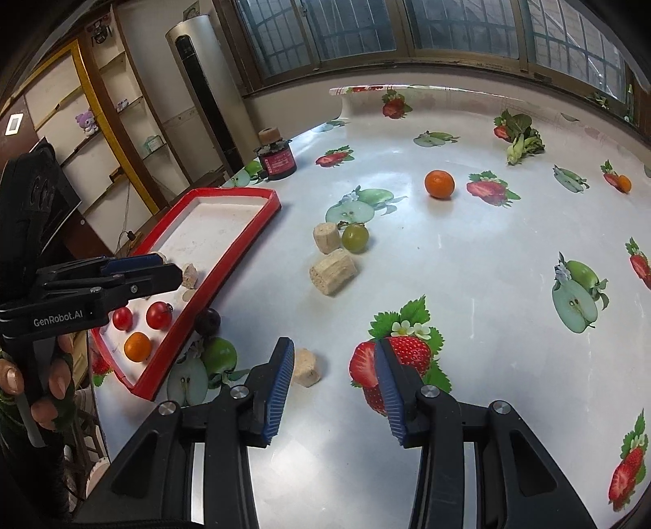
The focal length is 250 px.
Input: If a report wrongly lists one of the grape at 356,234 or the dark jar as the larger, which one does it list?
Output: The grape
Input: Compared with the dark jar, is the small beige block at 335,269 the object that calls for a narrower grip from the robot hand?
Output: Yes
Input: Someone ordered these by distance from the lens, farthest first: the small beige block at 335,269, then the dark jar. Is that wrong or correct?
Output: Wrong
